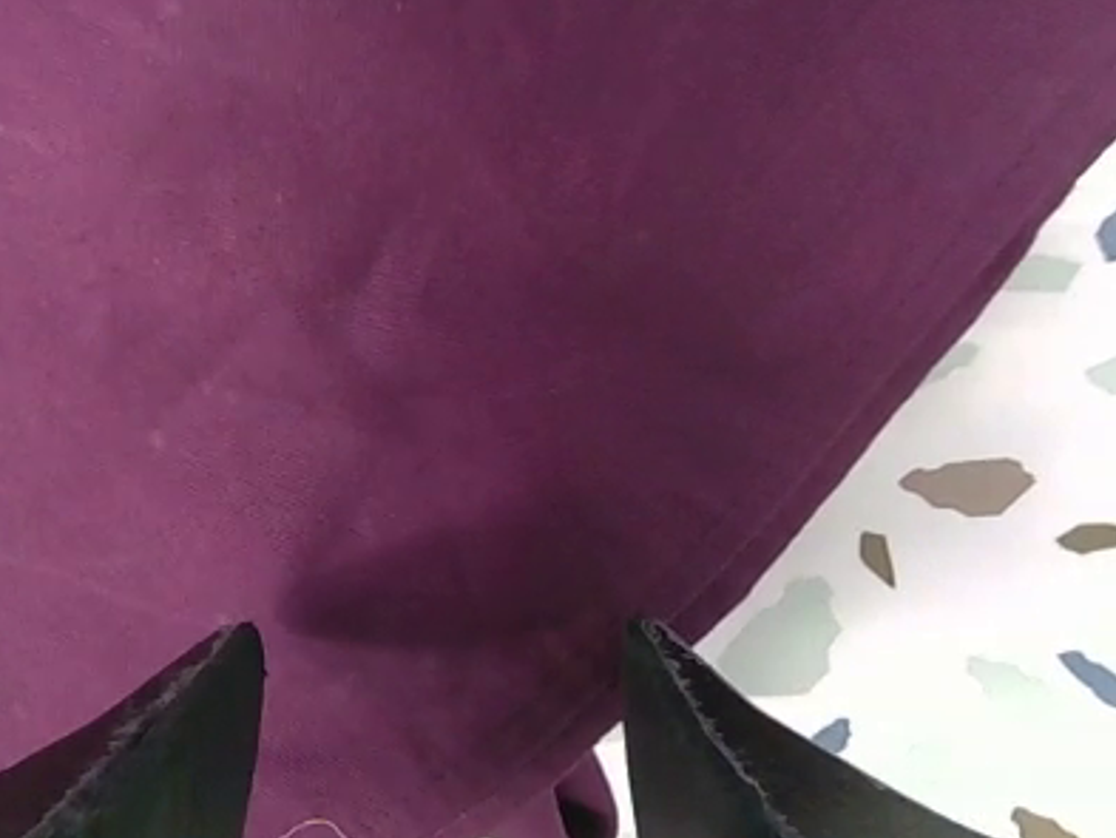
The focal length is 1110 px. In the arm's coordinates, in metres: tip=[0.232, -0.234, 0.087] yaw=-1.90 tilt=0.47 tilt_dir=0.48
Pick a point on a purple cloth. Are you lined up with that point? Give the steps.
Purple cloth: pixel (381, 214)
Going straight down, the gripper lands at: (456, 620)
Error right in the image: about -0.010 m
Error up in the image: about 0.055 m
Image right, in the arm's axes = (cos(yaw), sin(yaw)) = (cos(-1.90), sin(-1.90)) = (-0.323, -0.946)
Image up, in the arm's axes = (-sin(yaw), cos(yaw)) = (0.946, -0.323)
Move = error right * image right + error up * image up = -0.010 * (-0.323, -0.946) + 0.055 * (0.946, -0.323) = (0.055, -0.008) m
Goal = tip + move = (0.232, -0.234) + (0.055, -0.008) = (0.287, -0.242) m
Distance to move = sqrt(0.055^2 + (-0.008)^2) = 0.056 m
Lined up (within 0.02 m)? 0.056 >= 0.02, so no
